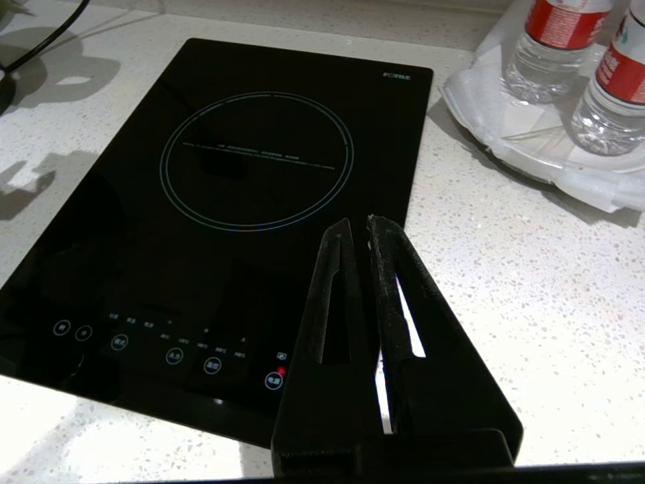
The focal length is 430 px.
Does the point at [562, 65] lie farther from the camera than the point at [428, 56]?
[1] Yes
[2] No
2
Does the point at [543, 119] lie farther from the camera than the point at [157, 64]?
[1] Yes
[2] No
2
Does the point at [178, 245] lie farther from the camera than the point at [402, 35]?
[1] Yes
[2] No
2
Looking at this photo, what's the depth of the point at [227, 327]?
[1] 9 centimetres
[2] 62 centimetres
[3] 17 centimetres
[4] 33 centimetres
4
